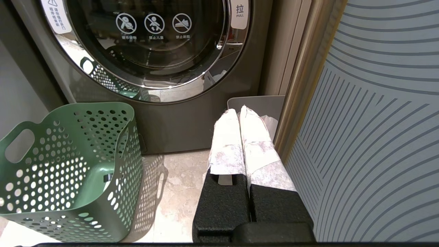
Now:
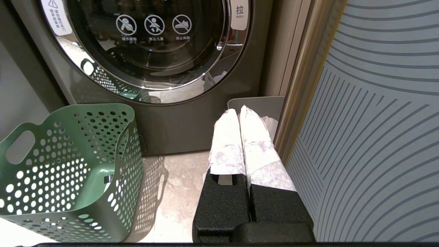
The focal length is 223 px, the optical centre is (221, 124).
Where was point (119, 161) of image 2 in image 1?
[119, 160]
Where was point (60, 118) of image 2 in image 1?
[60, 116]
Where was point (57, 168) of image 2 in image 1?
[57, 166]
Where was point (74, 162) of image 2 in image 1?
[74, 160]
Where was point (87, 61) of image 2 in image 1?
[86, 59]
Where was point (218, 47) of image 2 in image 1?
[218, 46]
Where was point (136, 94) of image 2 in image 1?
[135, 92]
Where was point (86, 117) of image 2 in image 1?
[85, 116]
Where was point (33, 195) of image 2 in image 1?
[32, 193]
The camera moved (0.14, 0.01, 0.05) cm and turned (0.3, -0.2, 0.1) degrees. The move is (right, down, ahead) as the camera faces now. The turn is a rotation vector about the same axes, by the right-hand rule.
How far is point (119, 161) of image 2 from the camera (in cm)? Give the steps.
In image 1: (119, 160)
Lens distortion: small
Without the rotation = (119, 160) rotated by (-0.3, 0.2, -0.1) degrees = (120, 161)
Parallax in x = 120 - 119 = 1 px, too small to triangulate
Depth ≈ 60.2 cm
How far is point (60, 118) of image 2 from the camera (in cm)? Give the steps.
In image 1: (60, 116)
Lens distortion: small
Without the rotation = (60, 116) rotated by (-0.3, 0.2, -0.1) degrees = (61, 117)
Parallax in x = 61 - 60 = 1 px, too small to triangulate
Depth ≈ 72.0 cm
